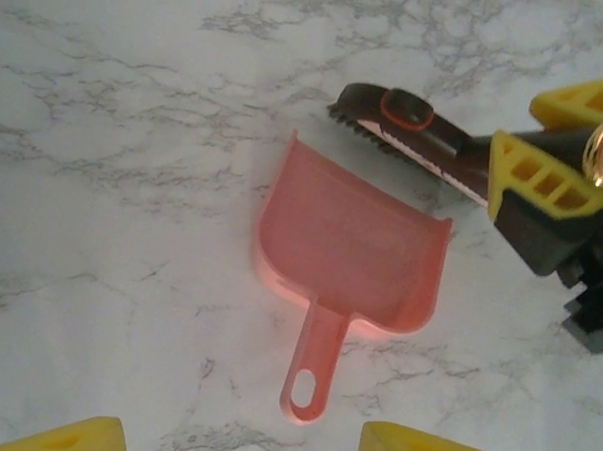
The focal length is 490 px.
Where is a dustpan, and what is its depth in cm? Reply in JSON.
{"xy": [346, 252], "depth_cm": 35.8}
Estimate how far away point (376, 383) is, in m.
0.34
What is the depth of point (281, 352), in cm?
32.5
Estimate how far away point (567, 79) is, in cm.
47.7
